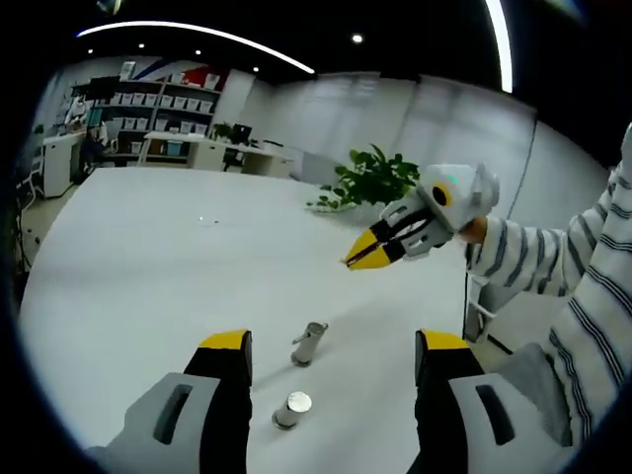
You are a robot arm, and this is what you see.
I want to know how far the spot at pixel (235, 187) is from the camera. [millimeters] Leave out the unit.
775

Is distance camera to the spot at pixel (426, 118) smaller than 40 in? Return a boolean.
false

